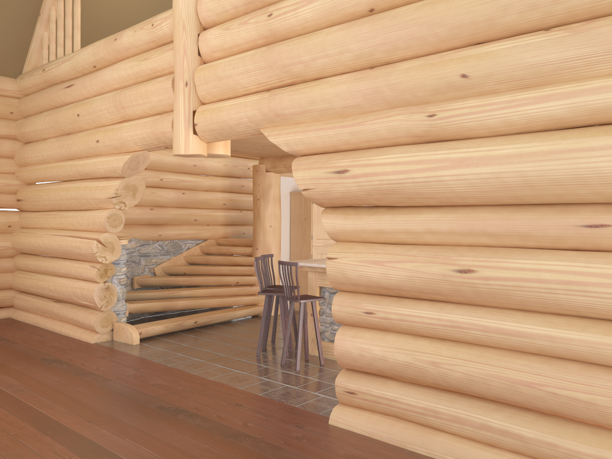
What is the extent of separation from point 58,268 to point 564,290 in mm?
7608

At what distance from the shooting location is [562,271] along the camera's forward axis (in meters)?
3.53

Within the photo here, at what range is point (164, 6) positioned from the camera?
10.5 m

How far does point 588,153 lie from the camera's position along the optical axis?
340 cm

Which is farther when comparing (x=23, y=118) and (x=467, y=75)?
(x=23, y=118)

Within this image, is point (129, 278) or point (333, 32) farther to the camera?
point (129, 278)

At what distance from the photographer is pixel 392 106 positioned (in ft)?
14.8

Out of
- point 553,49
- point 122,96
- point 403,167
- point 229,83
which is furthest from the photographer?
point 122,96

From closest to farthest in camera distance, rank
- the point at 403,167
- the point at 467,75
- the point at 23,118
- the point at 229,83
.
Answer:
the point at 467,75
the point at 403,167
the point at 229,83
the point at 23,118

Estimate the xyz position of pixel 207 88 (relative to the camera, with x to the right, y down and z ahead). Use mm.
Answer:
(-1135, -1615, 6083)

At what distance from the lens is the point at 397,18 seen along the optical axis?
4380 mm

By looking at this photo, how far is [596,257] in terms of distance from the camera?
3.47 meters

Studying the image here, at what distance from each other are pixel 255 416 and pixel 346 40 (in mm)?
3525

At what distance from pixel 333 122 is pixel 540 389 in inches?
110

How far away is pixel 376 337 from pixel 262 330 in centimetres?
288

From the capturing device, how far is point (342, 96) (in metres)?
4.76

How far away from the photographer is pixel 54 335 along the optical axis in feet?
27.1

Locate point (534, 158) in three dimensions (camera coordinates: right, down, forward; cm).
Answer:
(156, -48, 361)

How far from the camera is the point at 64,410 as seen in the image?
5.04 metres

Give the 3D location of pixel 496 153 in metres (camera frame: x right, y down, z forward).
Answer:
(1.37, -0.55, 3.81)

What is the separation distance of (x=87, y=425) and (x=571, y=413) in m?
3.90

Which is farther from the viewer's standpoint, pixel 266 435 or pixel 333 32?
pixel 333 32

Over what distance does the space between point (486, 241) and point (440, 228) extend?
0.38 meters
